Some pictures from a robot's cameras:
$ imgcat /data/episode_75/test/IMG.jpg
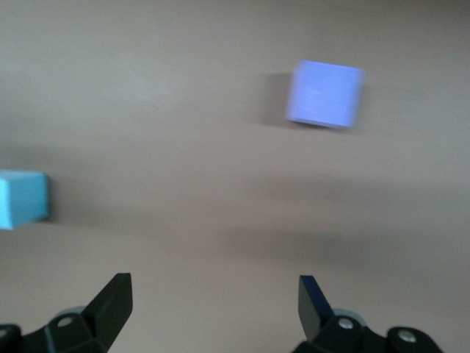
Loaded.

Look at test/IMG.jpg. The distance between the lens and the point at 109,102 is 371 millimeters.
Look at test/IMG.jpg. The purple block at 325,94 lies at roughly 298 millimeters from the camera.
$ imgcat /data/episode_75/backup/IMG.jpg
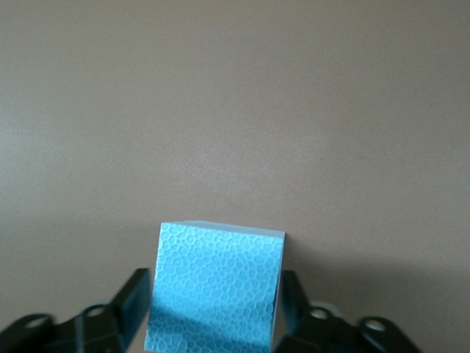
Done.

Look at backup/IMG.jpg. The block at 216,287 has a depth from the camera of 134 millimeters.
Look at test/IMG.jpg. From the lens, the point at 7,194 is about 332 millimeters away.
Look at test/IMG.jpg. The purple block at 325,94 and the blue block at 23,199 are 385 millimeters apart.
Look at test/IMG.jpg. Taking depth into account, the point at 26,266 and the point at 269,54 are 456 millimeters apart.
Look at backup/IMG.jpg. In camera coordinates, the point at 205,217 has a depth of 200 millimeters.
